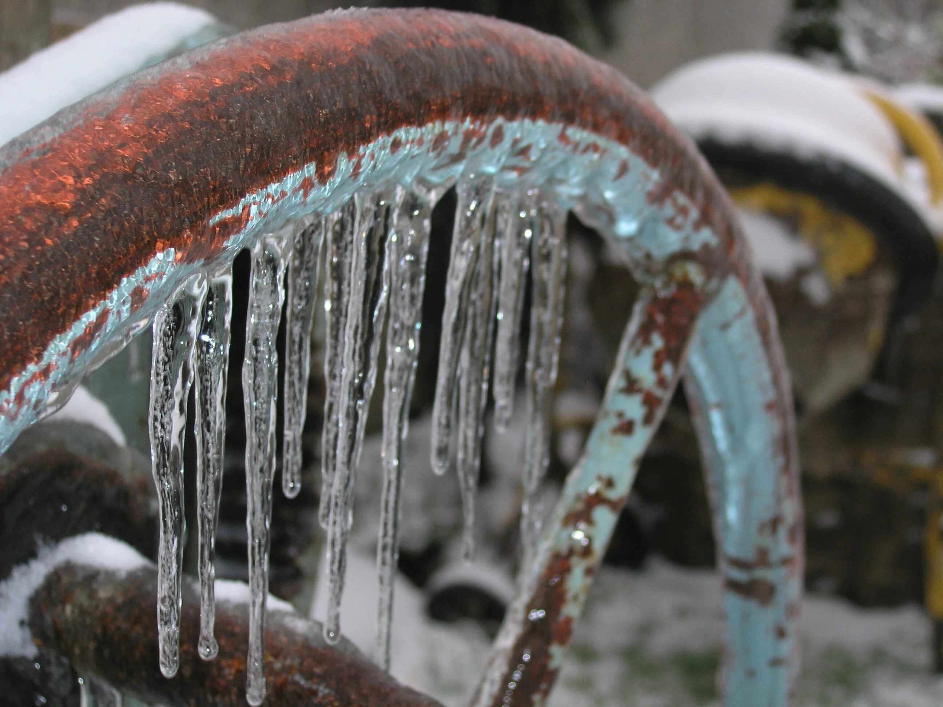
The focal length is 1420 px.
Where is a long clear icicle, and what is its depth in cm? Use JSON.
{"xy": [399, 384], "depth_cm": 45.3}
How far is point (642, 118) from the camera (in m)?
0.456
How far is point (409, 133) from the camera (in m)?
0.422
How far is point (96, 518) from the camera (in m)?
0.463
